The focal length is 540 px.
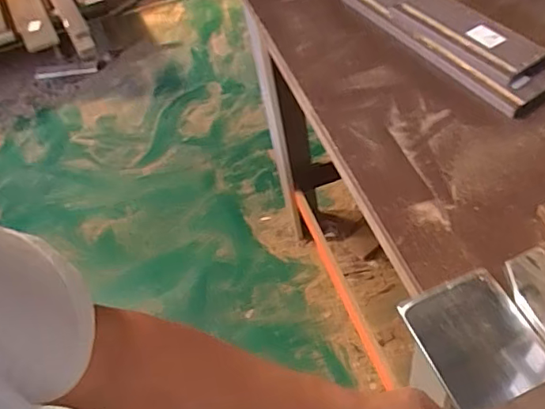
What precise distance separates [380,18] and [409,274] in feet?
1.831

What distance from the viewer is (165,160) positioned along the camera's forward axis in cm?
214.2

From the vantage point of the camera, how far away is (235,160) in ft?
6.825

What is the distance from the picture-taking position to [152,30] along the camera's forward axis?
2637mm

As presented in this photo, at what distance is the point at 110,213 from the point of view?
2.007m

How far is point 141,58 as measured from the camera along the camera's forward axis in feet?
8.266

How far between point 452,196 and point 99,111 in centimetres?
185.9

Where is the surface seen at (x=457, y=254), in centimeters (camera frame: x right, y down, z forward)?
(25.6, 6.8, 71.5)

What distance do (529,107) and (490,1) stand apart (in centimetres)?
33.8

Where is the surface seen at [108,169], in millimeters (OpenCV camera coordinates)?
(-607, -125, 2178)

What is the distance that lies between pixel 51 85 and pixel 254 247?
51.34 inches

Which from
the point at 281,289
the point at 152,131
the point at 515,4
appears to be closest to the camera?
the point at 515,4

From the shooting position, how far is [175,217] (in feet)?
6.420

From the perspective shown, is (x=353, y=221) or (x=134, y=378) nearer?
(x=134, y=378)

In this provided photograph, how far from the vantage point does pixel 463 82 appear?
92.0 centimetres

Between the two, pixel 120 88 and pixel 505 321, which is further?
pixel 120 88

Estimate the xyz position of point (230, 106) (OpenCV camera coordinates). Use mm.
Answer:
(-154, -384, 2235)

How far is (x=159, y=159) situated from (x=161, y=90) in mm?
361

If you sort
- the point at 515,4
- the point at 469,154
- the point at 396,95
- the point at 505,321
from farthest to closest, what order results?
the point at 515,4 → the point at 396,95 → the point at 469,154 → the point at 505,321

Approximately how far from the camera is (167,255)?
73.30 inches

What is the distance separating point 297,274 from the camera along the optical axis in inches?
67.56

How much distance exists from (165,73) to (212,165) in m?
0.548

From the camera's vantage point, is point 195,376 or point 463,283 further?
point 463,283
